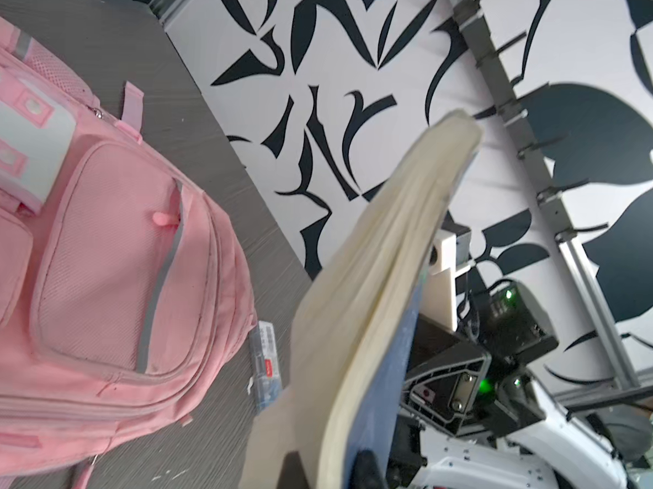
farther target (the point at (530, 252), the point at (16, 443)): point at (530, 252)
depth at the point at (498, 316) (inches): 13
the point at (549, 205) camera depth (inches): 25
the point at (248, 193) distance from lens (inches): 27
